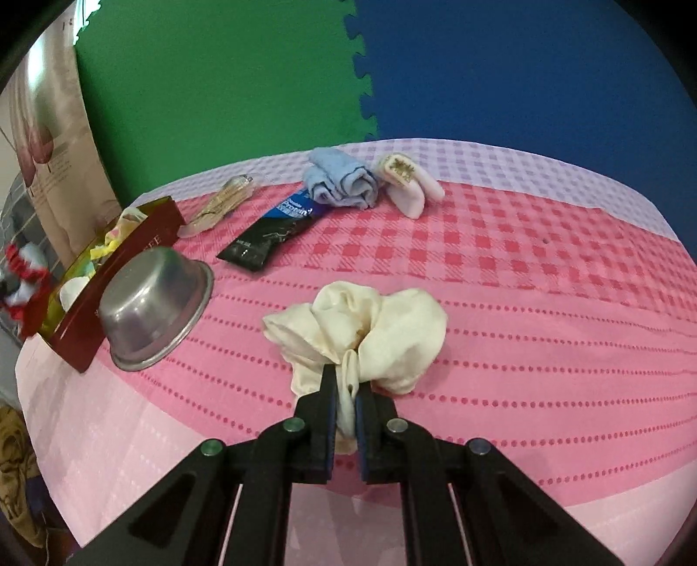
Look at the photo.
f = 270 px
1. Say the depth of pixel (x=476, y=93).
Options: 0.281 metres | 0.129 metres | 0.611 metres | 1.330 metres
0.281 metres
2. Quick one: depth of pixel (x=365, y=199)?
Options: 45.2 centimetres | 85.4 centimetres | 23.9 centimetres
23.9 centimetres
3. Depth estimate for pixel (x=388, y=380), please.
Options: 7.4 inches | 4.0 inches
4.0 inches
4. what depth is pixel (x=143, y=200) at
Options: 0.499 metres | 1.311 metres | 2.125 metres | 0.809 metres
0.499 metres
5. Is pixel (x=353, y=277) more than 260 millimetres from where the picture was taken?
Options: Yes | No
No
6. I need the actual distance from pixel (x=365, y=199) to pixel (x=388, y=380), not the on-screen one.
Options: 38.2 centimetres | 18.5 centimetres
18.5 centimetres
